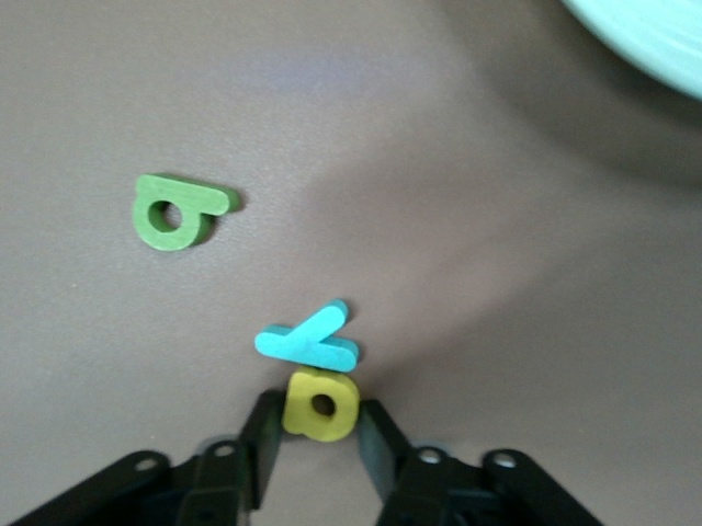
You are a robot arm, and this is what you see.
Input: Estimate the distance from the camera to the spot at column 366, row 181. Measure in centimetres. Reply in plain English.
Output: The spot at column 366, row 181 lies at roughly 13.8 centimeters from the camera.
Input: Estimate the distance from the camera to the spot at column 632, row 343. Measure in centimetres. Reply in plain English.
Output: The spot at column 632, row 343 lies at roughly 13.8 centimeters from the camera.
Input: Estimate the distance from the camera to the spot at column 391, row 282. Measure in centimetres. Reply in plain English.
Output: The spot at column 391, row 282 lies at roughly 14.3 centimeters from the camera.
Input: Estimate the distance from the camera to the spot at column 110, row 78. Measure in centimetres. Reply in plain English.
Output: The spot at column 110, row 78 lies at roughly 14.1 centimeters from the camera.
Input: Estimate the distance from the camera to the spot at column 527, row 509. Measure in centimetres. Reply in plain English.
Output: The spot at column 527, row 509 lies at roughly 9.3 centimeters from the camera.
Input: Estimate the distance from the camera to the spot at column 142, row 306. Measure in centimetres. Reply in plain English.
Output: The spot at column 142, row 306 lies at roughly 15.5 centimeters from the camera.
